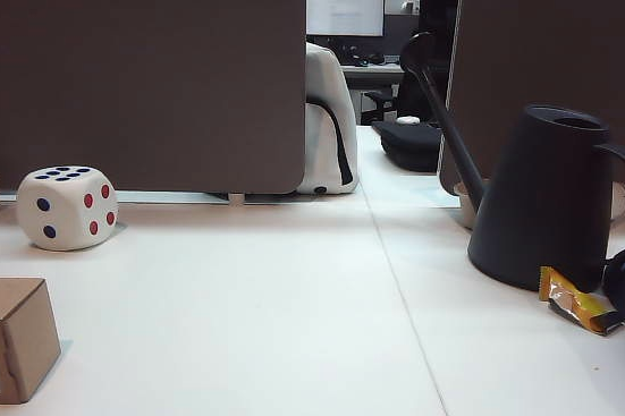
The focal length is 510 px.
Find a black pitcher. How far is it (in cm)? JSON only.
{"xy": [551, 198], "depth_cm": 50.8}
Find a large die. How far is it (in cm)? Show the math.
Location: (65, 206)
Edge pixels: (66, 166), (66, 251)
Apparent size = 251 - 166 = 85 px
Real size ≈ 10.3 cm
Depth = focal length × real size / apparent size = 510 × 10.3 / 85 = 61.8 cm
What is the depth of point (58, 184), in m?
0.569
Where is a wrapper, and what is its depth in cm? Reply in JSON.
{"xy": [579, 299], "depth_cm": 48.9}
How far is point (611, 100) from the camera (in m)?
0.686
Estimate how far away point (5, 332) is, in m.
0.337
